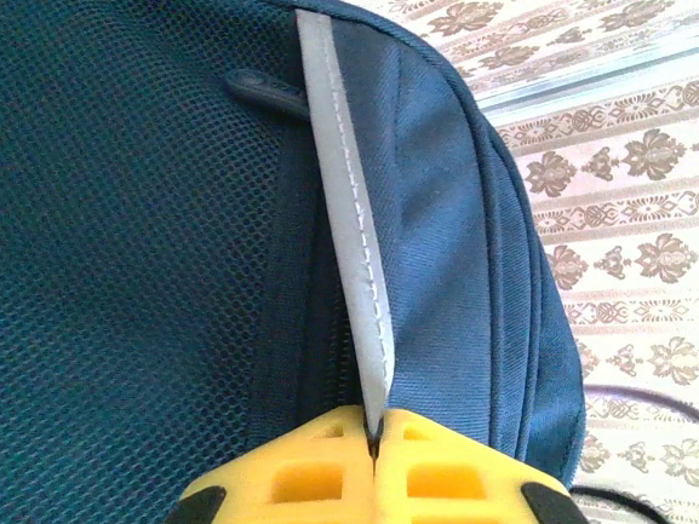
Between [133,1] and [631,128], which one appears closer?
[133,1]

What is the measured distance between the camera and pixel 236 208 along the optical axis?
11.0cm

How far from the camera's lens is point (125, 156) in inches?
4.20

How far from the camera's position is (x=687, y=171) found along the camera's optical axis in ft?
1.973

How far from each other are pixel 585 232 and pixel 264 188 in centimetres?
67.5

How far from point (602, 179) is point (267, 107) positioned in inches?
26.36

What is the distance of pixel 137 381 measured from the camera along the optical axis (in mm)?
97

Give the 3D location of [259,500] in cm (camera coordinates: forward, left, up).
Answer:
(6.3, 1.2, -3.2)

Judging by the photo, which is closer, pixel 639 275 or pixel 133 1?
pixel 133 1

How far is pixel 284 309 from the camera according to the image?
4.22 inches

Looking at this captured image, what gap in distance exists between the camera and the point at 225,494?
0.204 ft

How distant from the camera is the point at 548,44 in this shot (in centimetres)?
53.6

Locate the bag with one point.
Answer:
(118, 271)

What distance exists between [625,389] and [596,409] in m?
0.053

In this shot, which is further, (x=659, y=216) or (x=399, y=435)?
(x=659, y=216)

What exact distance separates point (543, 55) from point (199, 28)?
564 millimetres

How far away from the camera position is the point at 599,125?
65.7 centimetres

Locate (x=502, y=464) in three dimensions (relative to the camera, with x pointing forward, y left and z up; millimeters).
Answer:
(68, -22, -29)
